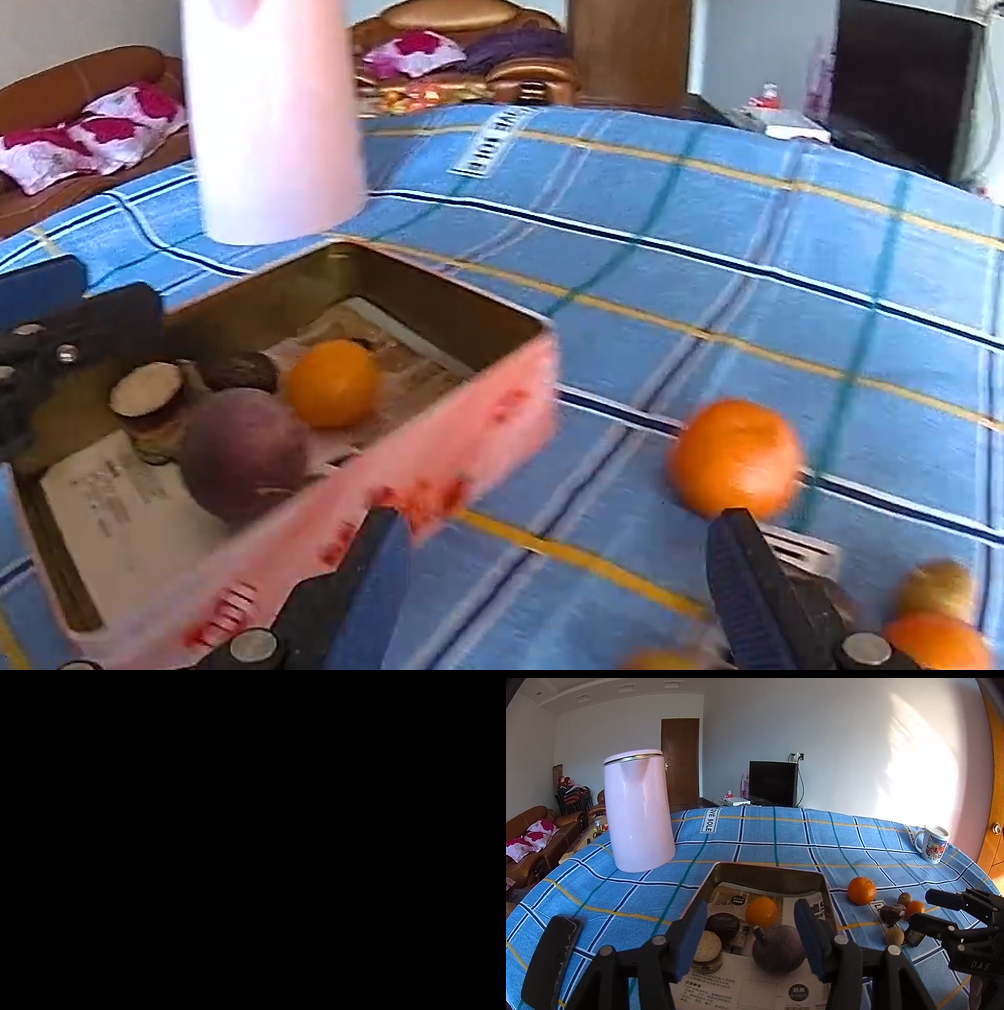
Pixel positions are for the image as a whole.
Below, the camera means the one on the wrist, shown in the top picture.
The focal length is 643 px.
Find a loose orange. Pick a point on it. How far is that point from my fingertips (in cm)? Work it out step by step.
Where the fingertips would meet: at (561, 531), depth ≈ 12.9 cm
Loose orange: at (736, 457), depth ≈ 20.7 cm
Ahead = object depth − fingertip depth = 20.7 − 12.9 = 7.8 cm
Right of the fingertips ≈ 6.0 cm
Down from the fingertips ≈ -0.2 cm
Distance = √(ahead² + right² + down²) = √(7.8² + 6.0² + (-0.2)²) = 9.8 cm
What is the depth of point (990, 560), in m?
0.192
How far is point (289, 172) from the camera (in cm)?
41.3
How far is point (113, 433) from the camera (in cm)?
24.5
